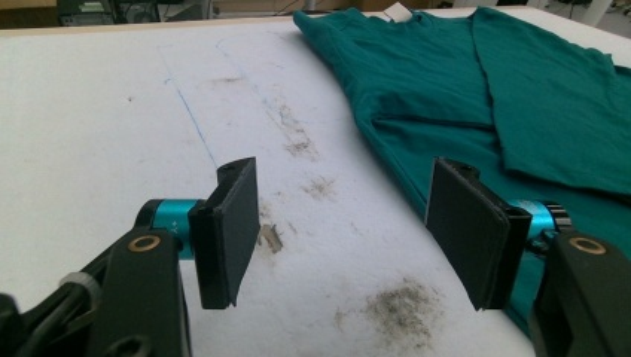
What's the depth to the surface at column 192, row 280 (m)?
about 0.119 m
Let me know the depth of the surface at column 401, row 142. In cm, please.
about 21.3 cm
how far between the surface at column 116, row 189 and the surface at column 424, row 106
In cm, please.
about 20.3 cm
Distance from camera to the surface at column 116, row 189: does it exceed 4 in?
yes
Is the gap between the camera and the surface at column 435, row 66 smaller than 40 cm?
yes
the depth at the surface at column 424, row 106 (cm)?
about 23.5 cm
